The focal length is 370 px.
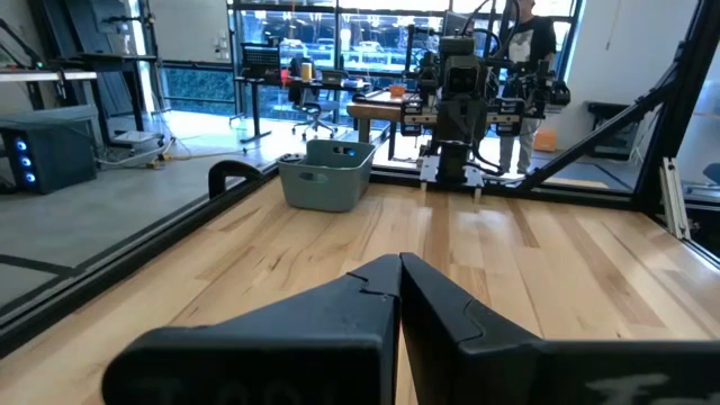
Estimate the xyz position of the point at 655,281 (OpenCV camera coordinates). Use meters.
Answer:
(0.370, 0.096, 0.457)

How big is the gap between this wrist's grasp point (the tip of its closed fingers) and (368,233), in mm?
435

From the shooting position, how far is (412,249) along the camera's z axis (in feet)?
1.661

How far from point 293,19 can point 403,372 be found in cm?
463.9

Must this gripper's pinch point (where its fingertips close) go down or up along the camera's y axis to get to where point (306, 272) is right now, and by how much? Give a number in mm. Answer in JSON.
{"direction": "down", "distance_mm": 61}

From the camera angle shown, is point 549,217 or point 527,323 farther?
point 549,217

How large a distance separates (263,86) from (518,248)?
4.227 m

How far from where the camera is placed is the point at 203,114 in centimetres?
496.5

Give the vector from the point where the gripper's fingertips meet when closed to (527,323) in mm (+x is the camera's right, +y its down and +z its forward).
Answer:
(156, 100, 260)

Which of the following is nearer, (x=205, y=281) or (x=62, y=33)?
(x=205, y=281)

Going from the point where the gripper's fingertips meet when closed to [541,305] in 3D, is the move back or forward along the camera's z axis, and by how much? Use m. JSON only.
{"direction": "forward", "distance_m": 0.290}

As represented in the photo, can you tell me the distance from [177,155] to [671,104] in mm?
3973

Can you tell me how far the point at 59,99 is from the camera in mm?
3226

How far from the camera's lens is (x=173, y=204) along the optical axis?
8.775 feet

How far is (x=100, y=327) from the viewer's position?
0.329 meters

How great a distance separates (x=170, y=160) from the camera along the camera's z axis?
366.6 cm

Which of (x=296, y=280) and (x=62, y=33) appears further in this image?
(x=62, y=33)

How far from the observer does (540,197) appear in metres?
0.718

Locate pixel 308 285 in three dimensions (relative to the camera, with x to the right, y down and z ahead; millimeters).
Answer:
(-62, 89, 412)

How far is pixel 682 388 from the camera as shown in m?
0.036

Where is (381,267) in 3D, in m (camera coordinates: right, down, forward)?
(0.005, 0.015, 0.093)

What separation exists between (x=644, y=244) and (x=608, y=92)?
4.275 meters

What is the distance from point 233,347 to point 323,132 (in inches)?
186.51

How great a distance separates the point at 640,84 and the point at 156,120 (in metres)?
5.538

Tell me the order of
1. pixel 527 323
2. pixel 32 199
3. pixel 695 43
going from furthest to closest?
pixel 32 199 → pixel 695 43 → pixel 527 323

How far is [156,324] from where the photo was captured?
0.337m

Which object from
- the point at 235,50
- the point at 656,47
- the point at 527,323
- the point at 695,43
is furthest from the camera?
the point at 235,50
